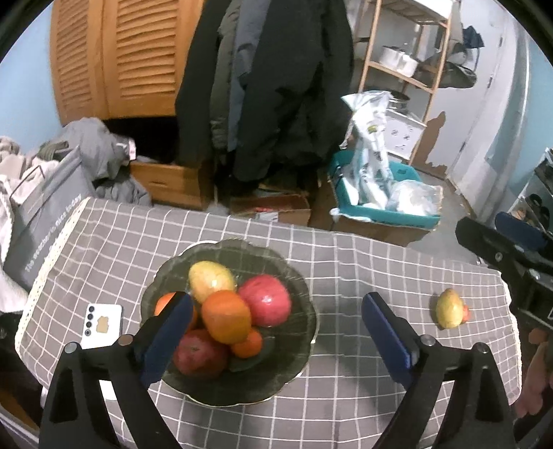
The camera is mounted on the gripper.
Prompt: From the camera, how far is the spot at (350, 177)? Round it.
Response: Roughly 63 cm.

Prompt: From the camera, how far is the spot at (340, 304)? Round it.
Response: Roughly 32 cm.

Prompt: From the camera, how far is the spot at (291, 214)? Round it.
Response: Roughly 77 cm.

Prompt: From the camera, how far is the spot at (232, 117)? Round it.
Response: Roughly 50 cm.

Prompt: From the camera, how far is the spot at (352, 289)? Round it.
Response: Roughly 34 cm.

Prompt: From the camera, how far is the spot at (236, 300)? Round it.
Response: Roughly 23 cm.

